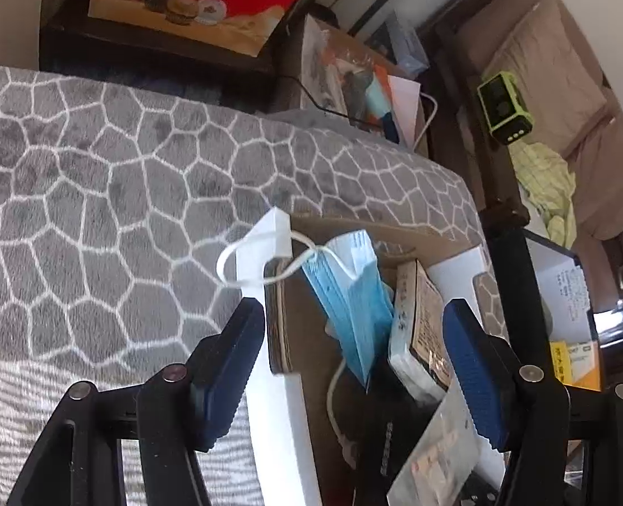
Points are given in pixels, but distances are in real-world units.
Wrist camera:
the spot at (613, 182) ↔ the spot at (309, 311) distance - 1.71 m
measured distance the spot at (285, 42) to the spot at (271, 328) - 0.60 m
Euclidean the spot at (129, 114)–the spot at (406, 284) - 0.23 m
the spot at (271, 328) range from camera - 0.16 m
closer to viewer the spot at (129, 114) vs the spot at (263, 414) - the spot at (263, 414)
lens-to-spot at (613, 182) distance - 1.15 m
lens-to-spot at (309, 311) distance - 0.23 m
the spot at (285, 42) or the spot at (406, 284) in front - the spot at (406, 284)
